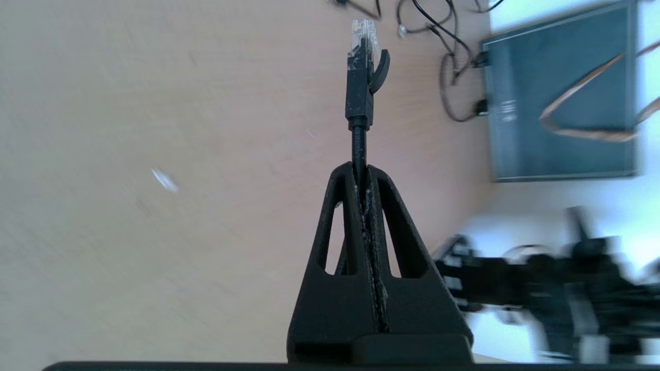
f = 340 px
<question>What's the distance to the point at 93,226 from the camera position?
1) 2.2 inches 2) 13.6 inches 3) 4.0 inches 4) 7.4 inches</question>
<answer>4</answer>
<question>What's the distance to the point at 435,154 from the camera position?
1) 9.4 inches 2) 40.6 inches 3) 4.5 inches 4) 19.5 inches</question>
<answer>4</answer>
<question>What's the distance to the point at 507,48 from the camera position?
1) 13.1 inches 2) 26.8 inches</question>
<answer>2</answer>
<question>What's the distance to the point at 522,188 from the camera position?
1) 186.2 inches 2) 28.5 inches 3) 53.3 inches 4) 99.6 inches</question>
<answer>2</answer>
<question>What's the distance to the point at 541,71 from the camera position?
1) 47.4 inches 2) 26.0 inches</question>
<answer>2</answer>
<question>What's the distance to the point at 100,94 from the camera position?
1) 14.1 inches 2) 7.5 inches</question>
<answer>2</answer>
